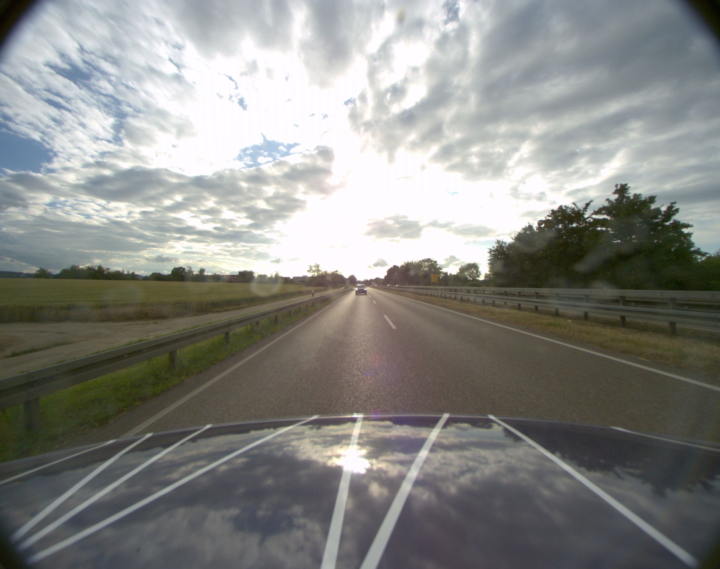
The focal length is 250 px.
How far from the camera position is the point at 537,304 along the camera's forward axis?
455 inches

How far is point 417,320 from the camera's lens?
37.1ft

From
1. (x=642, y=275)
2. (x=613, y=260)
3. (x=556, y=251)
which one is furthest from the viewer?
(x=556, y=251)

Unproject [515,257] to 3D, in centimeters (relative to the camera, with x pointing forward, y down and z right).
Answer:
(3167, -374, 1937)

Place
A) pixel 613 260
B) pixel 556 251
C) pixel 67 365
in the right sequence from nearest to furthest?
1. pixel 67 365
2. pixel 613 260
3. pixel 556 251

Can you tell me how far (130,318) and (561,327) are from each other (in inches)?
904

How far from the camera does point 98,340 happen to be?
11.5 m

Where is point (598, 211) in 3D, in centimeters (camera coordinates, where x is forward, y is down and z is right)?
(2137, -645, 2005)

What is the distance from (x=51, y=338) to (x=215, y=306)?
1062cm

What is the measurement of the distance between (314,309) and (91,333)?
37.8 ft

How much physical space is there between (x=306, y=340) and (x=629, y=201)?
2638cm

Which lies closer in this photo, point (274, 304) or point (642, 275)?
point (642, 275)

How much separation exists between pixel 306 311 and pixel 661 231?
2615cm

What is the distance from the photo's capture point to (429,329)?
8938 mm

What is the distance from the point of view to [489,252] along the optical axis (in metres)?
37.0

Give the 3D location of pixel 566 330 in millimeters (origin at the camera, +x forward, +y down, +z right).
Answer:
(7856, 1344, 6363)

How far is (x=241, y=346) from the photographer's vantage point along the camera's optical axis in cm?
724

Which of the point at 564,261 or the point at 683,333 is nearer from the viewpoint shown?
the point at 683,333

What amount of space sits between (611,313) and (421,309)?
28.0 ft

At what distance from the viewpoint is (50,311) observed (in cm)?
1616

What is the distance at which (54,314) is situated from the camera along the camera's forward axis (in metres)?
16.1

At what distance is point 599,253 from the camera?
21346 millimetres

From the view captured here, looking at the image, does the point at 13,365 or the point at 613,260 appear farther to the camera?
the point at 613,260
